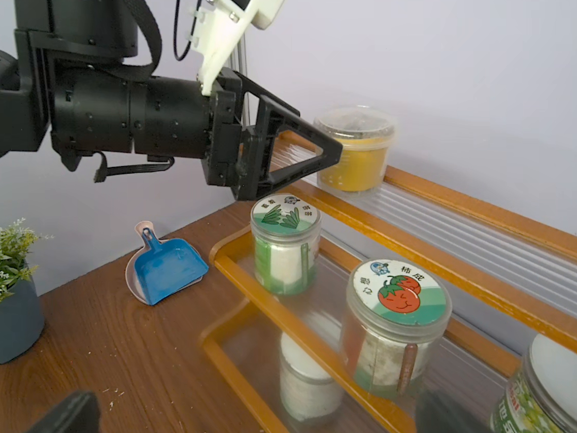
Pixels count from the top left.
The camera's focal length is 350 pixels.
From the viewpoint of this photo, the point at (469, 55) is 457 millimeters away.
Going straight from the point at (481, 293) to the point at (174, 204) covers 695 millimeters.
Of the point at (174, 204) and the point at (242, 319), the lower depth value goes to the point at (242, 319).
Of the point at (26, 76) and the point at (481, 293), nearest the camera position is the point at (26, 76).
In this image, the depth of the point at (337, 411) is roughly 478 millimeters.
